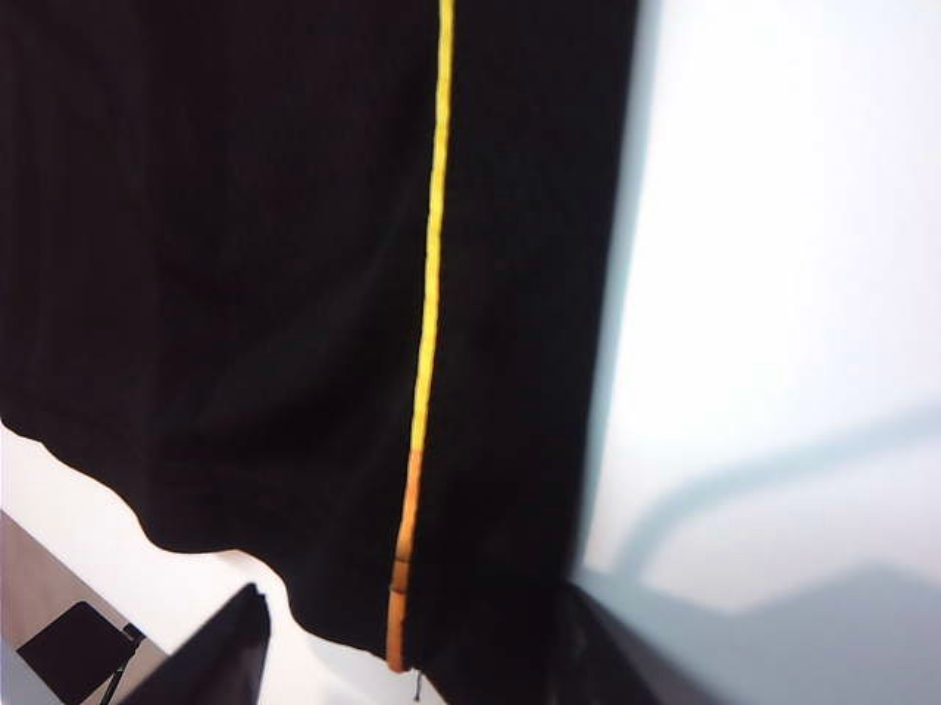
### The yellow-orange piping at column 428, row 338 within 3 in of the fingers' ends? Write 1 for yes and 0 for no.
1

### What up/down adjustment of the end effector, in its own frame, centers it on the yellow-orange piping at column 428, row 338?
up: 1.1 in

